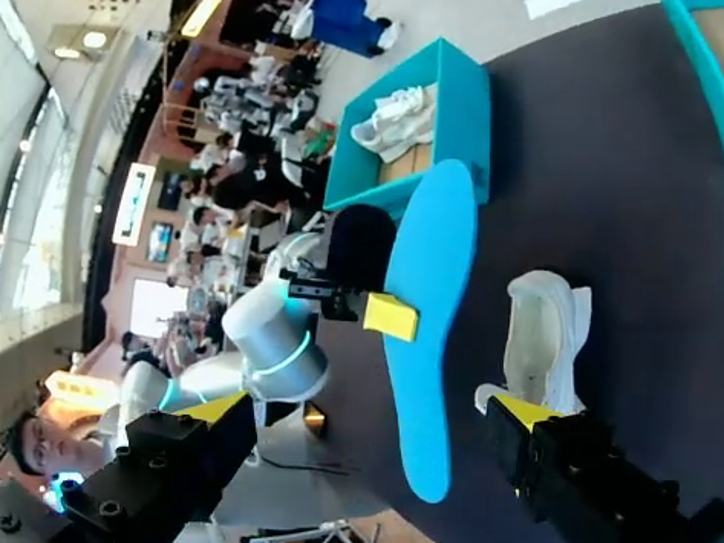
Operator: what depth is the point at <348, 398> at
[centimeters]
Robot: 78.2 centimeters from the camera.
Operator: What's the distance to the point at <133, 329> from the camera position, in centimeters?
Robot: Estimated at 560.3 centimeters.
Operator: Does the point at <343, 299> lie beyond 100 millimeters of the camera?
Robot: yes
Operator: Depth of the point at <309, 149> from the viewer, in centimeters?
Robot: The depth is 285.6 centimeters.
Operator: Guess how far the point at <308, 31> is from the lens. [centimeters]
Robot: The depth is 244.2 centimeters.
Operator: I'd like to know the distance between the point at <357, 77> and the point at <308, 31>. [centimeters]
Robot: Around 80.9 centimeters.
